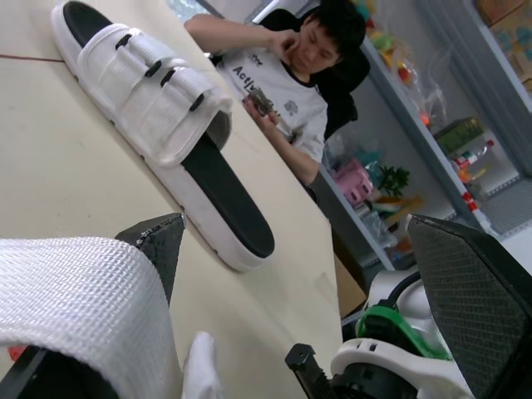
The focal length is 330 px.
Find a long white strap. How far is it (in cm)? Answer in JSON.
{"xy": [81, 298], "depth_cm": 5.5}
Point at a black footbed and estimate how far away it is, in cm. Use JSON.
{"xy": [205, 164], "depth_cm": 28.8}
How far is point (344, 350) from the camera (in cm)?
18.9
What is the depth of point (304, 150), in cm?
114.7
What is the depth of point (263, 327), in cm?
27.4
